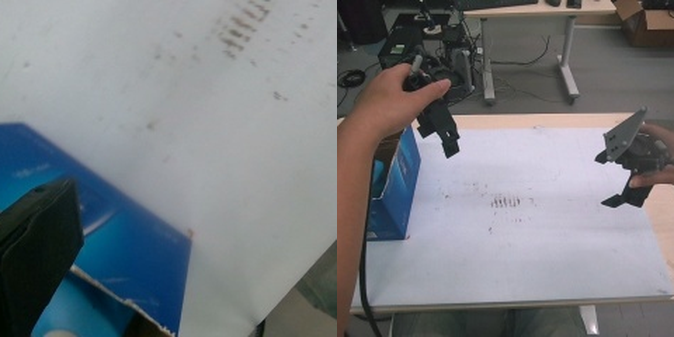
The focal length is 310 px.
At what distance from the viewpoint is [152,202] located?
368 mm

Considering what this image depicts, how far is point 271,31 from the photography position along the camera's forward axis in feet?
1.028

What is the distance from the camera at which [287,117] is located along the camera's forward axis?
1.079 feet

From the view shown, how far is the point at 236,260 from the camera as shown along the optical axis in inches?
14.55

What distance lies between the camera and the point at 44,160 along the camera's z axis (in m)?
0.315

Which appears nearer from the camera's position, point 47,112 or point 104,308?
point 104,308

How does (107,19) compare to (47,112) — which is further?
(47,112)

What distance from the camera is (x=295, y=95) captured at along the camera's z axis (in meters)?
0.323

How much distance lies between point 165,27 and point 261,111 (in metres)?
0.138

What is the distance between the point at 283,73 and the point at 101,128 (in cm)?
21.1

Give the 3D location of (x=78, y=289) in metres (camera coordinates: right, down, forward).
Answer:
(-0.093, 0.126, 0.321)

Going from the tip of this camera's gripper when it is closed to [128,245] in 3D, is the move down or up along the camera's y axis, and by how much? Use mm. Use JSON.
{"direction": "down", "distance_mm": 62}

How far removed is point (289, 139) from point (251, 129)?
0.044 meters

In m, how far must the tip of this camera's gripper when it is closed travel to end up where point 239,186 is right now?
0.247

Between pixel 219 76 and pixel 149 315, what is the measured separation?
0.243 meters

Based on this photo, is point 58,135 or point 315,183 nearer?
point 315,183

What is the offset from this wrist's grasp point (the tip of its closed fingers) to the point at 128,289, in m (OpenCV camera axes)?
(-0.047, 0.083, 0.118)

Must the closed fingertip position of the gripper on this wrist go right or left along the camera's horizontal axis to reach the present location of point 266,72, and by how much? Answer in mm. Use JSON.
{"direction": "right", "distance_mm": 88}

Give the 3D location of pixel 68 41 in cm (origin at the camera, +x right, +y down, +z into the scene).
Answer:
(-11.0, -14.0, 34.2)

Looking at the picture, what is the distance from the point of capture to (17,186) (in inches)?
9.83

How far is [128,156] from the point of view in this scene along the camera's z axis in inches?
14.17

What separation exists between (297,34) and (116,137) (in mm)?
226

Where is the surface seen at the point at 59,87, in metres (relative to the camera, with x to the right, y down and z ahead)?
(-0.123, -0.092, 0.354)

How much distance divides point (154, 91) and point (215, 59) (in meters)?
0.076

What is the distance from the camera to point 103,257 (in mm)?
244
